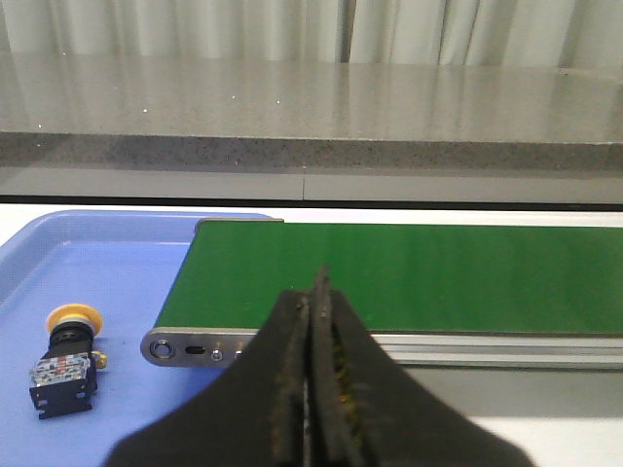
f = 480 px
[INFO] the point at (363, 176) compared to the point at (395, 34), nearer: The point at (363, 176)
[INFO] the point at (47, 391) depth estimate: 30.6 cm
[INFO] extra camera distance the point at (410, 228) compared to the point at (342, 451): 36.6 cm
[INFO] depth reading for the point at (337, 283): 34.9 cm
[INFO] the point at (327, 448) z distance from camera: 7.0 cm
